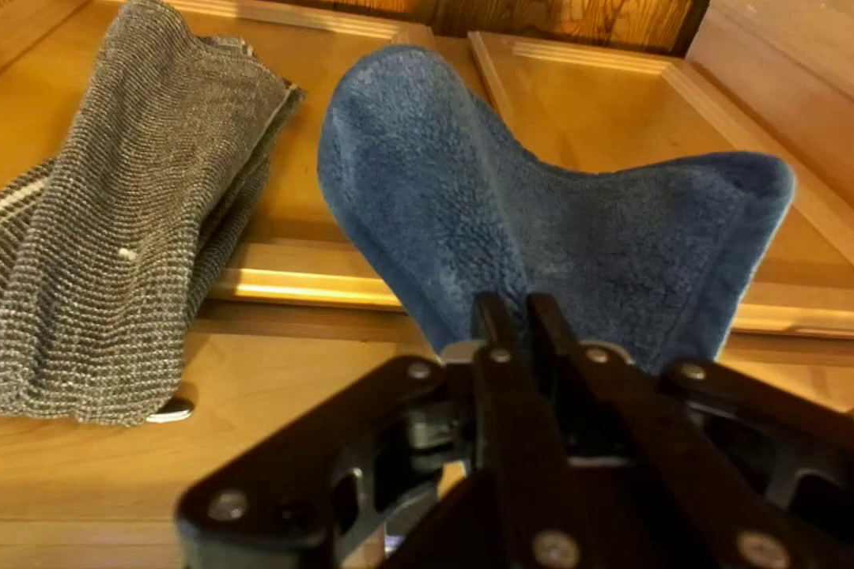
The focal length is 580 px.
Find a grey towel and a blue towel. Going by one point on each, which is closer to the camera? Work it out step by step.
Grey towel: at (90, 255), depth: about 28.7 cm
Blue towel: at (470, 220), depth: about 19.0 cm
Compare the depths: 19.0 < 28.7
Answer: blue towel
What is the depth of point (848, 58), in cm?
56.3
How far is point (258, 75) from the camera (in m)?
0.430
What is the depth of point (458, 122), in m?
0.201
